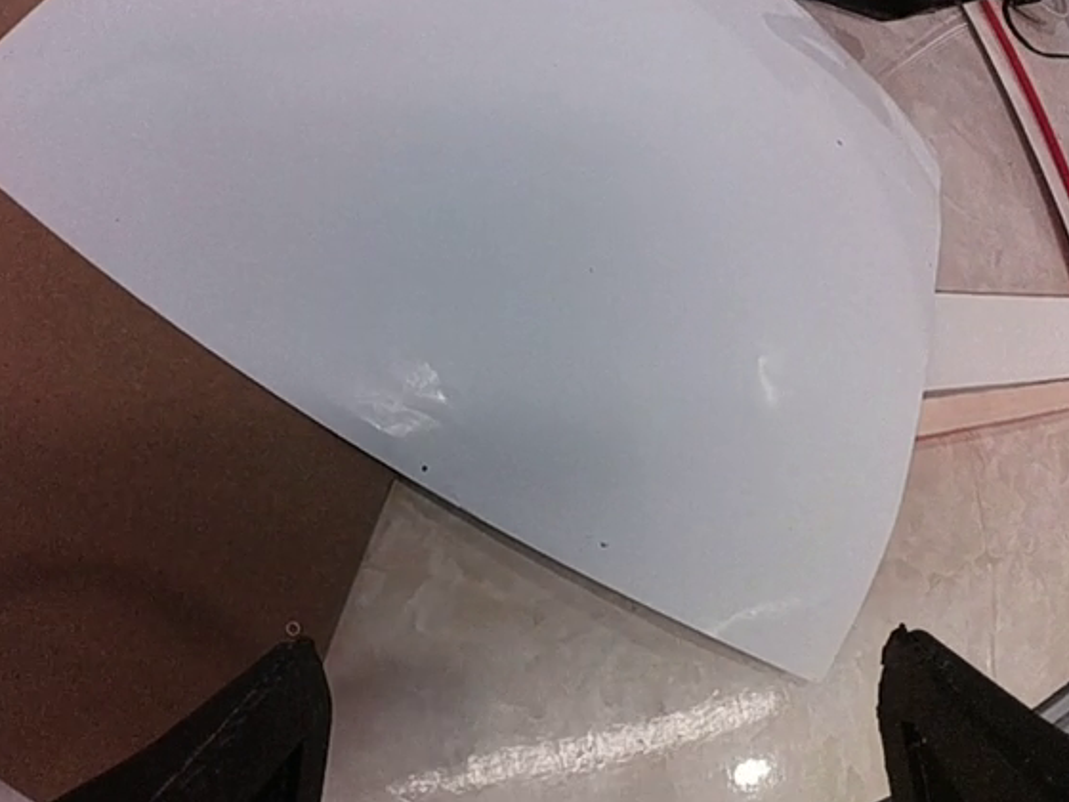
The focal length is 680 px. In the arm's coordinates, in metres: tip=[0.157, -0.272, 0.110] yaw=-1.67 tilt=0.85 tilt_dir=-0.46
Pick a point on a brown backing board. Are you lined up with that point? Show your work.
Brown backing board: pixel (172, 516)
Spot straight below the gripper: (467, 630)
Error right in the picture ≈ -0.088 m
Error up in the picture ≈ 0.028 m
Picture right, in the arm's axes = (cos(yaw), sin(yaw)) = (cos(-1.67), sin(-1.67)) = (-0.099, -0.995)
Picture up, in the arm's axes = (-sin(yaw), cos(yaw)) = (0.995, -0.099)
Move = error right · picture right + error up · picture up = -0.088 · (-0.099, -0.995) + 0.028 · (0.995, -0.099) = (0.037, 0.085) m
Target = tip + move = (0.157, -0.272) + (0.037, 0.085) = (0.194, -0.187) m
Length of the move = √(0.037² + 0.085²) = 0.093 m
Lined up (within 0.02 m)? 0.093 ≥ 0.02, so no
